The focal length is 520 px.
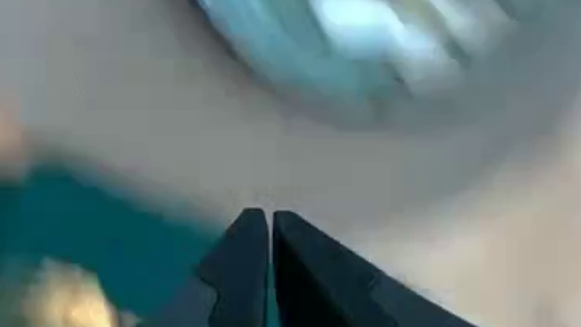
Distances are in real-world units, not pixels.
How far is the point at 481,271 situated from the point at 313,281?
288 millimetres

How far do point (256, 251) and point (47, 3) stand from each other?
15.7 centimetres

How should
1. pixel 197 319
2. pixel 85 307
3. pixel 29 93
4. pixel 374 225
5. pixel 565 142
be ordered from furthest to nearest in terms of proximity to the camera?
pixel 565 142, pixel 374 225, pixel 85 307, pixel 29 93, pixel 197 319

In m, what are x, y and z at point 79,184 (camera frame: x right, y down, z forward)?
(-0.091, 0.009, 0.214)

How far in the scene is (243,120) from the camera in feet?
0.782

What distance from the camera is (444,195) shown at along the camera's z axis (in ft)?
0.998

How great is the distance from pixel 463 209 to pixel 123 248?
0.640 feet

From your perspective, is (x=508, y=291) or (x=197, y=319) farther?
(x=508, y=291)

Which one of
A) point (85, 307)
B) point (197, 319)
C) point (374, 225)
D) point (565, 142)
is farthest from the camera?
point (565, 142)

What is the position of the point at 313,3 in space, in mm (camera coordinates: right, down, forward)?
(10, -73, 236)

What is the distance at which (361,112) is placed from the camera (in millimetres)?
265

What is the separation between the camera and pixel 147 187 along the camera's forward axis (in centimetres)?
22.7

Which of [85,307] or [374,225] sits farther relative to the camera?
[374,225]

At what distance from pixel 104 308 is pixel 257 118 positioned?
11.4 centimetres

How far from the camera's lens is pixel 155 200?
0.231 metres

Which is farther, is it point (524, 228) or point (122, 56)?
point (524, 228)

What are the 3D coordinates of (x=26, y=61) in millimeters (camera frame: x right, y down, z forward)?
(-104, -40, 192)

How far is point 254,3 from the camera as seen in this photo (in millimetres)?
223

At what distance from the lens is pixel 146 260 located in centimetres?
23.3

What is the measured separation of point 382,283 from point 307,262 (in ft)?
0.040

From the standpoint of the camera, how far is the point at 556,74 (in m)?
0.314

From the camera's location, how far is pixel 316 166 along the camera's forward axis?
26.3 cm

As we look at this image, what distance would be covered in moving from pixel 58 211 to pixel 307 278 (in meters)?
0.165
